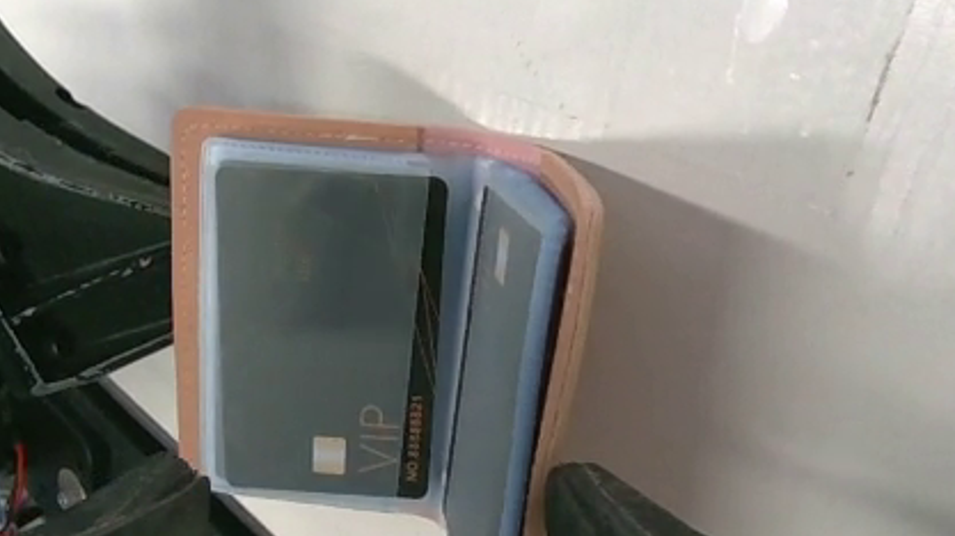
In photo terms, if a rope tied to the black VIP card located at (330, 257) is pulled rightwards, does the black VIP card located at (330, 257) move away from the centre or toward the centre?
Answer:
toward the centre
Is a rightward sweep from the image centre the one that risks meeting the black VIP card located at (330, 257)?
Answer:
no
